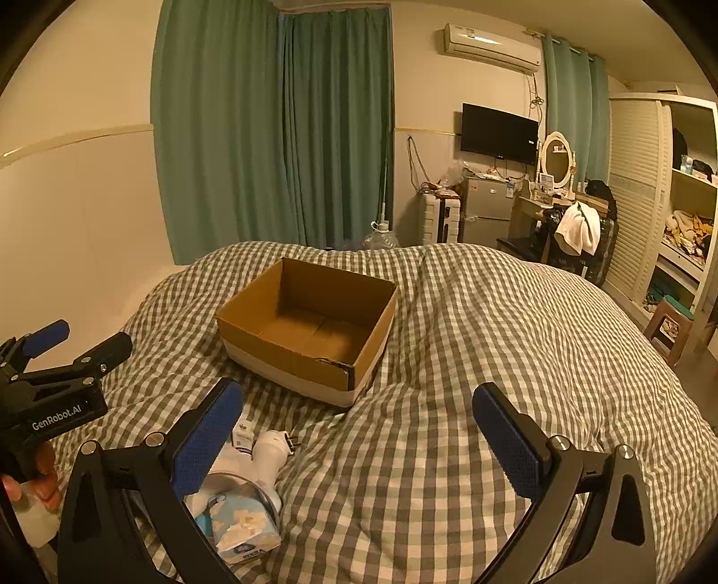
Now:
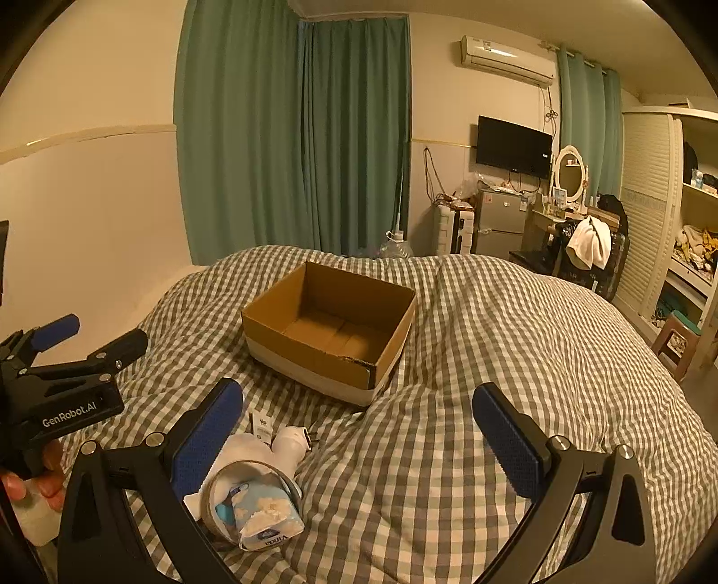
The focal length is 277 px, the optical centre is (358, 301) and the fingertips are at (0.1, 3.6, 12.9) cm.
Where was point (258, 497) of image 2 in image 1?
[234, 510]
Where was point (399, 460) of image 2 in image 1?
[378, 469]
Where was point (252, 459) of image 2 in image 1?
[227, 471]
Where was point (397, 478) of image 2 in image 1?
[377, 489]
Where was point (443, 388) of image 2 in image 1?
[426, 388]
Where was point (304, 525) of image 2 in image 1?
[281, 538]
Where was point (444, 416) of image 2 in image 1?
[427, 419]
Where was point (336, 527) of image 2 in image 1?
[314, 541]
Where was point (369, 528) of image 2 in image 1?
[347, 543]
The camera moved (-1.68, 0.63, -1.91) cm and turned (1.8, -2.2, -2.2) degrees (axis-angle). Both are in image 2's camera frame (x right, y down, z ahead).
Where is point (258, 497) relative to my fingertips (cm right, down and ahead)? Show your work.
Same point in image 1: (234, 510)
Lens distortion: too large to triangulate
Depth: about 17.9 cm
Right of the camera: about -8.4 cm
Down from the camera: about 16.5 cm
Offset = (right, down, depth) - fingertips = (-8.4, 16.5, 17.9) - (0.1, 3.6, 12.9) = (-8.5, 12.9, 5.0) cm
Between the fingers? no
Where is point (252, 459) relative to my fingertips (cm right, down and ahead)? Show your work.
Same point in image 1: (227, 471)
Lens distortion: too large to triangulate
Depth: about 21.3 cm
Right of the camera: about -9.9 cm
Down from the camera: about 14.6 cm
Offset = (right, down, depth) - fingertips = (-9.9, 14.6, 21.3) - (0.1, 3.6, 12.9) = (-10.0, 11.0, 8.4) cm
Between the fingers? no
